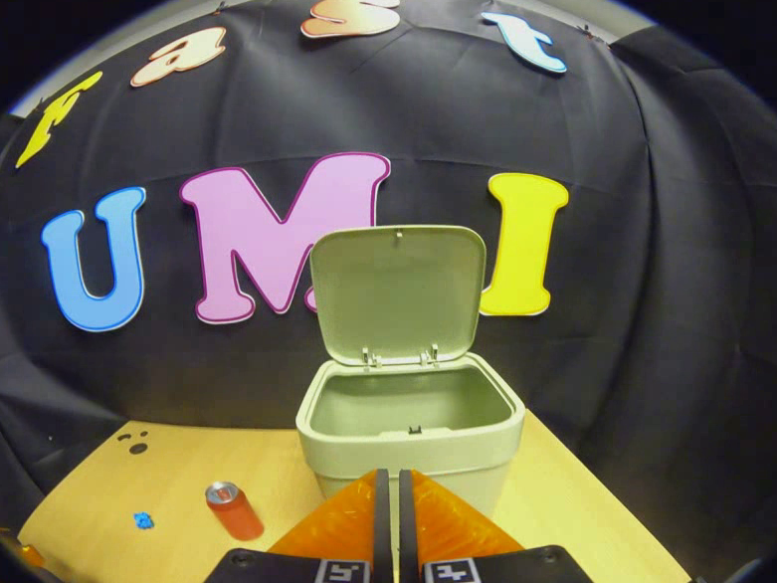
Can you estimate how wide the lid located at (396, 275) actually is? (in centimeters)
About 19.3 centimeters.
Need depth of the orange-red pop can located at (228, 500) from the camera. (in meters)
About 0.338 meters.
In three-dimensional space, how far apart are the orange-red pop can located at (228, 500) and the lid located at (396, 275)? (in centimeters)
About 39.7 centimeters.
